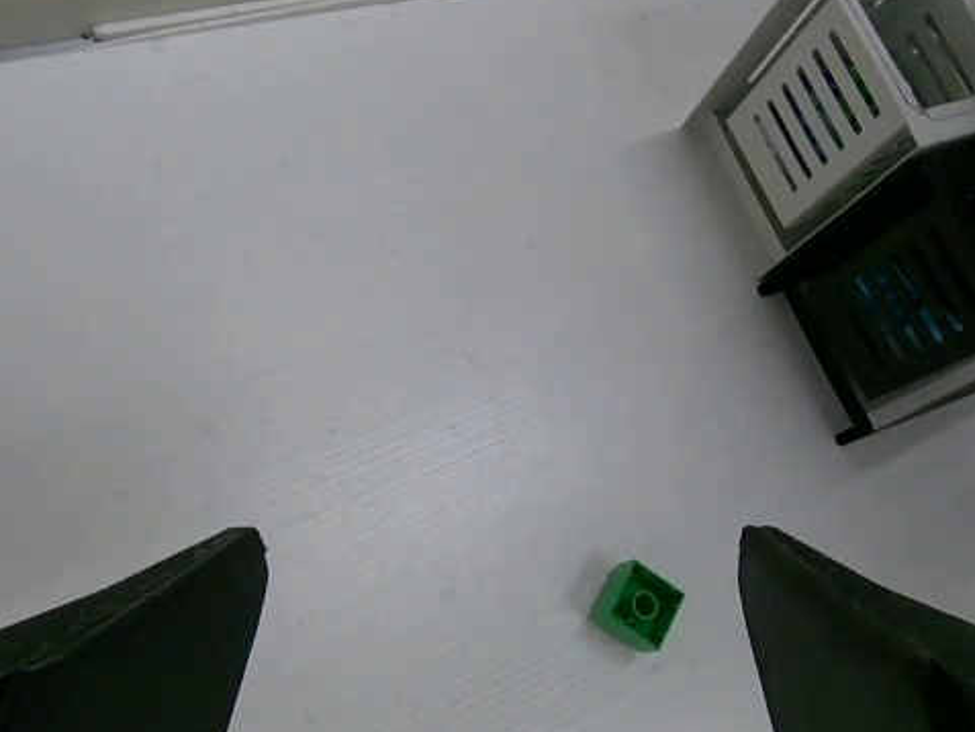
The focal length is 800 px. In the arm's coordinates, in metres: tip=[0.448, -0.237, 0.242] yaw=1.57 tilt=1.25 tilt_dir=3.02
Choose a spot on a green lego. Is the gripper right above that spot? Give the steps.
Green lego: at (636, 604)
Going straight down, the gripper lands at: (353, 655)
Gap right in the image ≈ 0.133 m
Gap up in the image ≈ 0.026 m
Image right, in the arm's axes = (cos(yaw), sin(yaw)) = (cos(1.57), sin(1.57)) = (0.001, 1.000)
Image up, in the arm's axes = (-sin(yaw), cos(yaw)) = (-1.000, 0.001)
Move = gap right × image right + gap up × image up = 0.133 × (0.001, 1.000) + 0.026 × (-1.000, 0.001) = (-0.026, 0.133) m
Target = tip + move = (0.448, -0.237) + (-0.026, 0.133) = (0.422, -0.104) m
Distance to move = √((-0.026)² + 0.133²) = 0.136 m
Lined up (within 0.02 m)? 0.136 ≥ 0.02, so no
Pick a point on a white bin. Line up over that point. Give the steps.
White bin: at (881, 58)
Going straight down, the gripper lands at: (353, 655)
Gap right in the image ≈ 0.210 m
Gap up in the image ≈ 0.263 m
Image right, in the arm's axes = (cos(yaw), sin(yaw)) = (cos(1.57), sin(1.57)) = (0.001, 1.000)
Image up, in the arm's axes = (-sin(yaw), cos(yaw)) = (-1.000, 0.001)
Move = gap right × image right + gap up × image up = 0.210 × (0.001, 1.000) + 0.263 × (-1.000, 0.001) = (-0.263, 0.210) m
Target = tip + move = (0.448, -0.237) + (-0.263, 0.210) = (0.185, -0.027) m
Distance to move = √((-0.263)² + 0.210²) = 0.337 m
Lined up before the move (within 0.02 m)? 0.337 ≥ 0.02, so no
